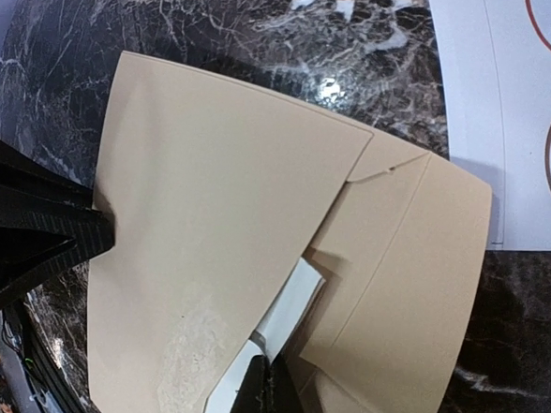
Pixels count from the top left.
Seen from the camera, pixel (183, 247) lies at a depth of 10.5 cm.
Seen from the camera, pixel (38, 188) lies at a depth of 11.1 cm.
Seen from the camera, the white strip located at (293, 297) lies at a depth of 8.6 cm.
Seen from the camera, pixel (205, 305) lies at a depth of 10.3 cm.
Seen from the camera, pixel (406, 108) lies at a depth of 7.2 cm.
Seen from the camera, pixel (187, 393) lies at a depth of 11.4 cm.
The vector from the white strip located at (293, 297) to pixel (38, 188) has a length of 11.3 cm.
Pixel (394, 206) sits 7.3 cm from the camera.
